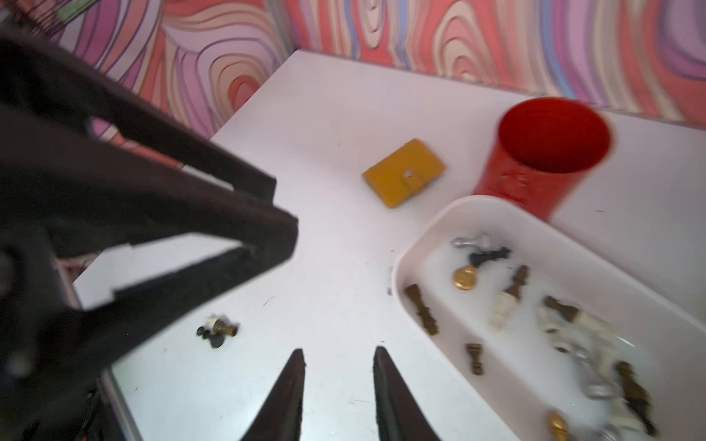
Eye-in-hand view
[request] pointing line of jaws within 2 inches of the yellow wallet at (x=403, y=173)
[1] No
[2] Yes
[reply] [1] No
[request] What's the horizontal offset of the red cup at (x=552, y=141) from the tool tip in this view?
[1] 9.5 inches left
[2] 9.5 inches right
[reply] [2] 9.5 inches right
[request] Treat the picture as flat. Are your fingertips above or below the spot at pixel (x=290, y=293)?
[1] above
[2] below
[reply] [2] below
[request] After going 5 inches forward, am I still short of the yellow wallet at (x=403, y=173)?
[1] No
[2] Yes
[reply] [2] Yes
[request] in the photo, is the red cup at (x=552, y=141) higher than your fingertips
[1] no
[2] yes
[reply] [2] yes
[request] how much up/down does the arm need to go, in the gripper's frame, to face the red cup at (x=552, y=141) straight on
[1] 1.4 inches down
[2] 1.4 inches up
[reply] [2] 1.4 inches up
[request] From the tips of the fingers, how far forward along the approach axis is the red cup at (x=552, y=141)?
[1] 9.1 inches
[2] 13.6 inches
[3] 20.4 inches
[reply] [1] 9.1 inches
